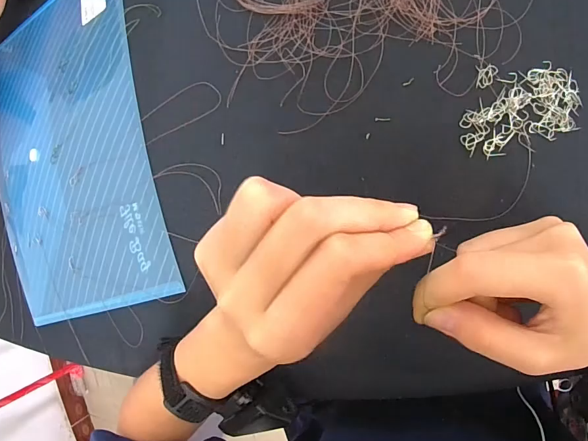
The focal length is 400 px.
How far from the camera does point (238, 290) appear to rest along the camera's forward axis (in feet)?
0.476

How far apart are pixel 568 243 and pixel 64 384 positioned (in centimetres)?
157.9

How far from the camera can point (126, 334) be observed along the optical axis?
0.325 meters

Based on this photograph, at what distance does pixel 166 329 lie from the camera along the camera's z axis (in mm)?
314

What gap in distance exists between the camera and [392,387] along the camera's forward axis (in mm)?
272

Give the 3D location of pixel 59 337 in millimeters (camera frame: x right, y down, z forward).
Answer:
(-245, 123, 351)

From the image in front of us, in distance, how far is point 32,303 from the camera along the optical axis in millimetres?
358

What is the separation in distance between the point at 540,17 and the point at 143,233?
338mm

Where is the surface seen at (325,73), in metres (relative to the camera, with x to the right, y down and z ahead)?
(0.019, -0.097, 0.252)

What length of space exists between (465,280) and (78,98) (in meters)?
0.340

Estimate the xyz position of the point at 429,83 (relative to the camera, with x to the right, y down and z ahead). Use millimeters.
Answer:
(86, -89, 239)

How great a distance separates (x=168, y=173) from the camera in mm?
296

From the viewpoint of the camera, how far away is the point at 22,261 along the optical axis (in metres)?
0.351

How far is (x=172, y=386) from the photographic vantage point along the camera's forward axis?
0.239 meters

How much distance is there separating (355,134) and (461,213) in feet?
0.284

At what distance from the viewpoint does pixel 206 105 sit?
283 mm
